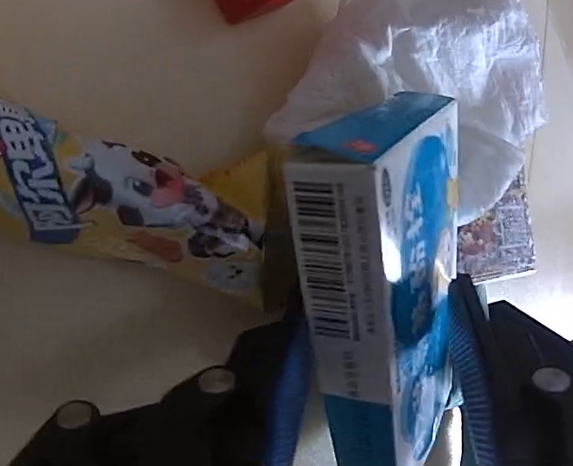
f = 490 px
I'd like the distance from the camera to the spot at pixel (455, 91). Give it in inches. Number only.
5.8

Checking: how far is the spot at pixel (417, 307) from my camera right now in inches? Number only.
4.2

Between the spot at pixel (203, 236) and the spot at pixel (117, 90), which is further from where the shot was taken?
spot at pixel (117, 90)

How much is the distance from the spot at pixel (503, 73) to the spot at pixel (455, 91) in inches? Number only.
1.0

